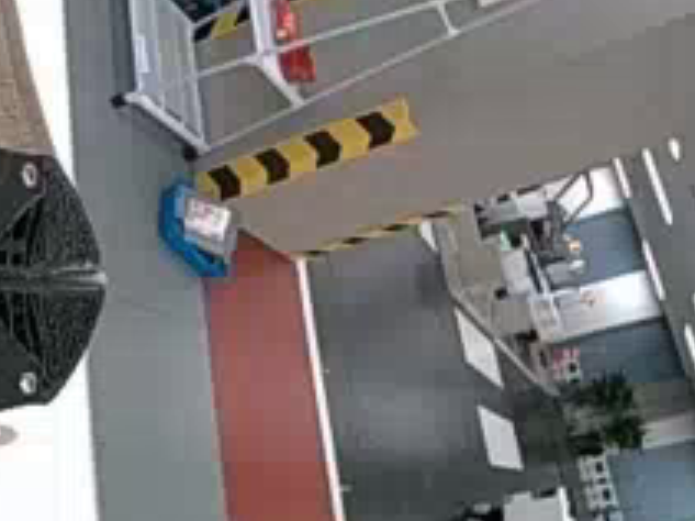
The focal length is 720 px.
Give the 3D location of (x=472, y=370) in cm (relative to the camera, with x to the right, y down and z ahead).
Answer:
(117.5, 104.5, 675.6)

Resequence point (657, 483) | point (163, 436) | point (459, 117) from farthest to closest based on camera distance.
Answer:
point (657, 483) → point (459, 117) → point (163, 436)

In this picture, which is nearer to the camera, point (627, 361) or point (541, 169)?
point (541, 169)

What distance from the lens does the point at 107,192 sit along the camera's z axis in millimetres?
1997

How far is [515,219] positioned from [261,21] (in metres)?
7.530

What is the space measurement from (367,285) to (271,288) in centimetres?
137.8

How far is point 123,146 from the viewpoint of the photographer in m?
2.142

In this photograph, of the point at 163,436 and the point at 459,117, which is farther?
the point at 459,117

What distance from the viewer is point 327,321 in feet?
11.202

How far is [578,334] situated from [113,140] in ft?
41.151

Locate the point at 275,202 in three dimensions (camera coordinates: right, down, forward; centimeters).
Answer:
(-26.8, -21.0, 263.0)

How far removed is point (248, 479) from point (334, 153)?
1.099 m

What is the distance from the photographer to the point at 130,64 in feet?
7.640

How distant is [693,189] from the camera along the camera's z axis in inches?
322.23

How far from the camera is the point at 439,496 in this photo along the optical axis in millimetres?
4442

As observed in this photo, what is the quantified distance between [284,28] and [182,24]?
0.533m

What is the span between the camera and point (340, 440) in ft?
10.285

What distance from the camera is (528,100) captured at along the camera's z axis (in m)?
2.264

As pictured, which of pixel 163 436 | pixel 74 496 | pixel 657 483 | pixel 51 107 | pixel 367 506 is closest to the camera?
pixel 74 496

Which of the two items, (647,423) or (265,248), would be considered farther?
(647,423)

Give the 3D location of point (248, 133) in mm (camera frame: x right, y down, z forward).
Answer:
(-341, -434, 2461)

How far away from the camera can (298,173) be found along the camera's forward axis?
2.432 meters

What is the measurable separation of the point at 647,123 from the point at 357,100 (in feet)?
3.394
